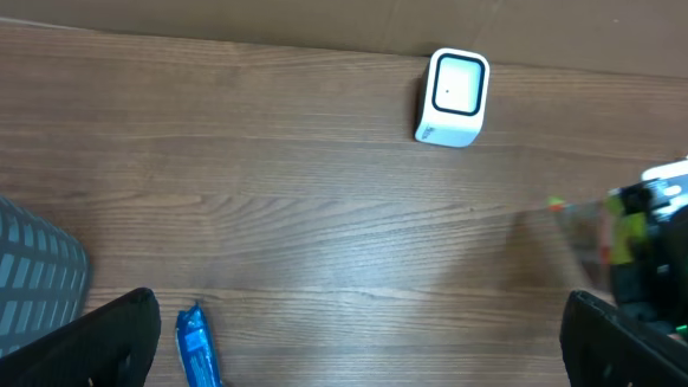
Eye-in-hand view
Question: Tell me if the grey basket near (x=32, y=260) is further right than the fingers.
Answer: nope

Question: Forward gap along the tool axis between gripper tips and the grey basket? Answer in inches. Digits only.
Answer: 7.6

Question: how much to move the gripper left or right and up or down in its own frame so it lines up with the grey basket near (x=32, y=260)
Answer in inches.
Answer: 11.2 to the left, 5.6 down

